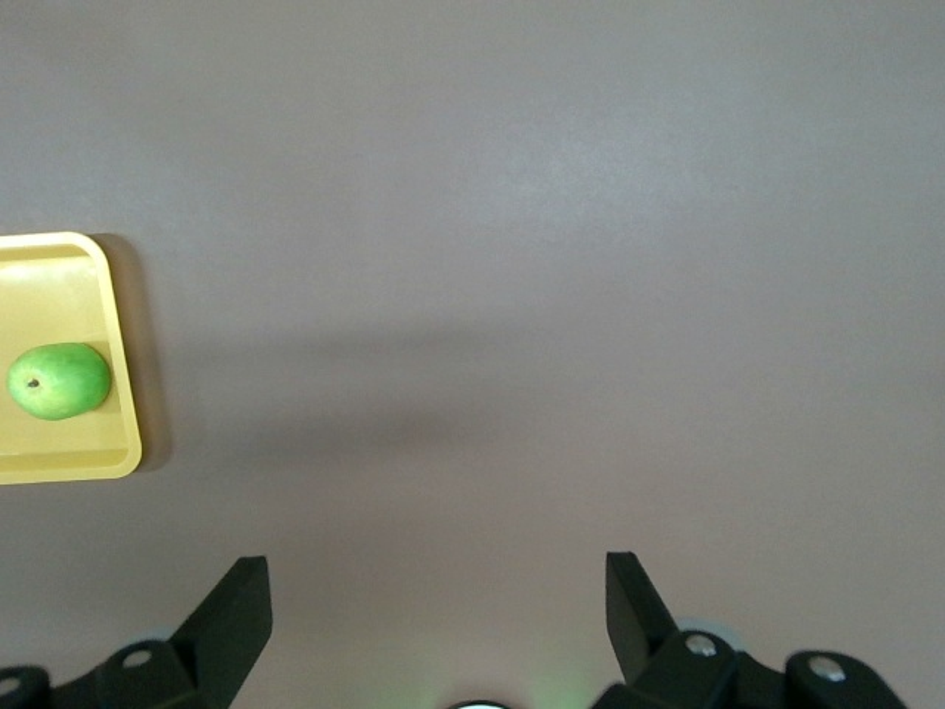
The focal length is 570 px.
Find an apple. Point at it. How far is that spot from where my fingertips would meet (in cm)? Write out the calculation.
Where the fingertips would meet: at (438, 564), depth ≈ 16.4 cm
Apple: at (56, 383), depth ≈ 55.8 cm
Ahead = object depth - fingertip depth = 55.8 - 16.4 = 39.4 cm
Right of the fingertips ≈ -40.3 cm
Down from the fingertips ≈ -3.4 cm
Total distance = √(ahead² + right² + down²) = √(39.4² + (-40.3)² + (-3.4)²) = 56.5 cm
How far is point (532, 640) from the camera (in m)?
0.670
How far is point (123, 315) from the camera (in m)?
0.614
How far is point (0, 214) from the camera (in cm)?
59.7
